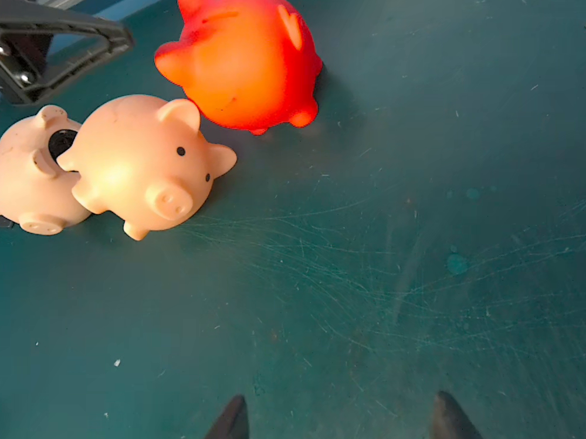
Prompt: Suppose the picture is drawn on a screen starting at its top row. Which shows up first, the peach piggy bank near x=144, y=157 or the red piggy bank near x=246, y=65?
Response: the red piggy bank

Prompt: If a left-to-right scan line sweeps across the photo, does it pass the gripper before or after the peach piggy bank near x=144, y=157?
Response: after

Prompt: If the image is cropped to the columns between its left edge and the red piggy bank near x=246, y=65's center, is the peach piggy bank near x=144, y=157's center inside the crop?
Response: yes

Prompt: In top-left-origin pixel coordinates, is the y of the peach piggy bank near x=144, y=157 minus the y of the red piggy bank near x=246, y=65 negative or positive?
Response: positive

Prompt: Suppose the red piggy bank near x=246, y=65 were carried across to the other side of the gripper. Would the gripper then be to the right of it, as the camera sees it?
Response: no

